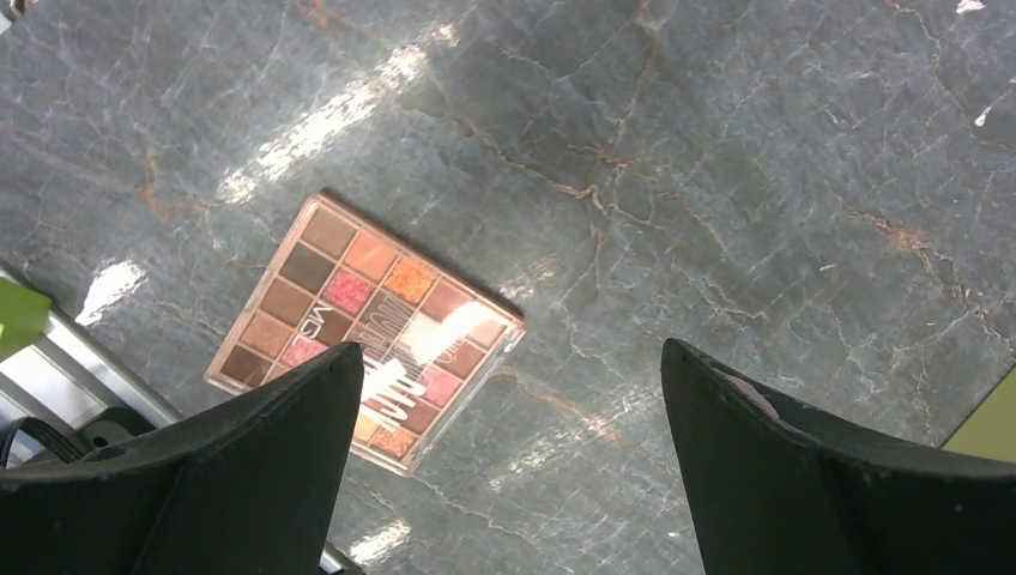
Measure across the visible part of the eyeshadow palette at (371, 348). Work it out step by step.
Physical span ≈ 10.8 cm
Endpoints: (260, 281), (466, 405)
Apparent span = √((466 − 260)² + (405 − 281)²) = 240 px
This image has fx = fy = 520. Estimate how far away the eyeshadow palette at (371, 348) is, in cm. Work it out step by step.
Distance from the camera = focal length × physical span / apparent span = 520 × 10.8 / 240 = 23.4 cm
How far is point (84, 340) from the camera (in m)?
0.227
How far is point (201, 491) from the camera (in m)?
0.072
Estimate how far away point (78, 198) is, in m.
0.204
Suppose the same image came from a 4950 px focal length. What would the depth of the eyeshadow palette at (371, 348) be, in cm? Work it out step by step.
Distance from the camera = focal length × physical span / apparent span = 4950 × 10.8 / 240 = 222.8 cm
